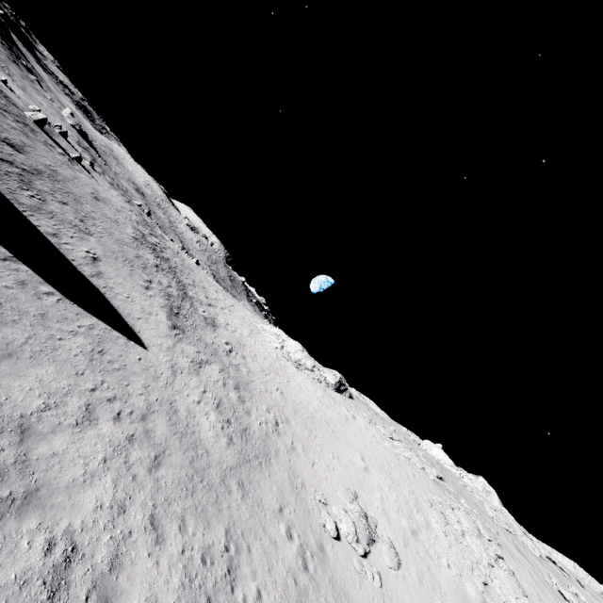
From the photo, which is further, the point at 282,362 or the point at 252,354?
the point at 282,362

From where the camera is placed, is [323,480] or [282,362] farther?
[282,362]

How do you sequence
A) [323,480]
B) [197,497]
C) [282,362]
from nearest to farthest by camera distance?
1. [197,497]
2. [323,480]
3. [282,362]

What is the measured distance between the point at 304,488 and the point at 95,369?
1190 cm

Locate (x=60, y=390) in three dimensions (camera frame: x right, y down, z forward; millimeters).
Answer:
(-7417, 2743, 9289)

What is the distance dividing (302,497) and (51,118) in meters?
66.7

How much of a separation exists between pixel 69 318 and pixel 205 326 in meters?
13.2

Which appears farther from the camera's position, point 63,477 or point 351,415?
point 351,415

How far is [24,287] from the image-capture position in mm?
11461

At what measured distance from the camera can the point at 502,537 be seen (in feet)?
86.4

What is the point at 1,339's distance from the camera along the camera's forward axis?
8.96 m

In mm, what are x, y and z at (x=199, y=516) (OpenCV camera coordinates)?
(-3287, 6923, 9695)

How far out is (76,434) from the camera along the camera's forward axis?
8.59 metres

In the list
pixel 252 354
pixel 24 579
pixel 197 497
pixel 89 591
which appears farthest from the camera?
pixel 252 354

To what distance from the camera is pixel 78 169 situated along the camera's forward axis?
96.1 feet

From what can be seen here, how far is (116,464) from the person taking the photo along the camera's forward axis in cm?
881

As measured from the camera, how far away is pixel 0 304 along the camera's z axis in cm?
994

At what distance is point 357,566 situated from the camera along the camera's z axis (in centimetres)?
1379

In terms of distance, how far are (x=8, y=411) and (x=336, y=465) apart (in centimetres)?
1851

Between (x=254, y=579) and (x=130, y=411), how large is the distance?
22.7 feet

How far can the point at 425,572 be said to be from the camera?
657 inches

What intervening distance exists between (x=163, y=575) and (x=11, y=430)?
16.7 ft

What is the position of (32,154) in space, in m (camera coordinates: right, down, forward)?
(-18.57, -10.18, 20.81)
